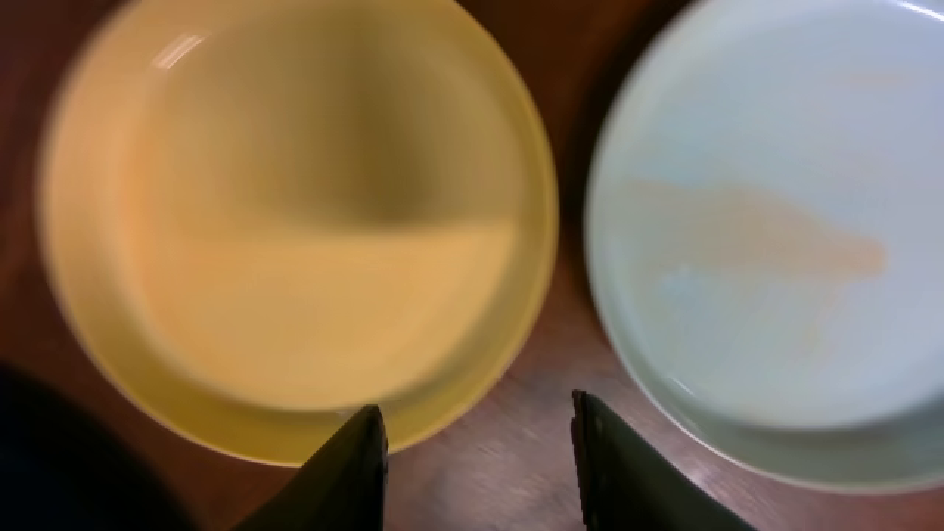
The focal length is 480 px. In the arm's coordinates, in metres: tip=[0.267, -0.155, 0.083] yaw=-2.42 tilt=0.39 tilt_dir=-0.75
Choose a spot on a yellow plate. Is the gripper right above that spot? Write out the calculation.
Yellow plate: pixel (295, 221)
Going straight down, the gripper lands at: (477, 345)
Gap right in the picture: about -0.072 m
Gap up in the picture: about 0.046 m
Picture right, in the arm's axes = (cos(yaw), sin(yaw)) = (cos(-2.42), sin(-2.42)) = (-0.751, -0.661)
Picture up, in the arm's axes = (-sin(yaw), cos(yaw)) = (0.661, -0.751)
Move = gap right * picture right + gap up * picture up = -0.072 * (-0.751, -0.661) + 0.046 * (0.661, -0.751) = (0.084, 0.013) m
New position = tip + move = (0.267, -0.155) + (0.084, 0.013) = (0.351, -0.142) m
Length of the move = sqrt(0.084^2 + 0.013^2) = 0.085 m
Lined up (within 0.02 m)? 0.085 >= 0.02, so no
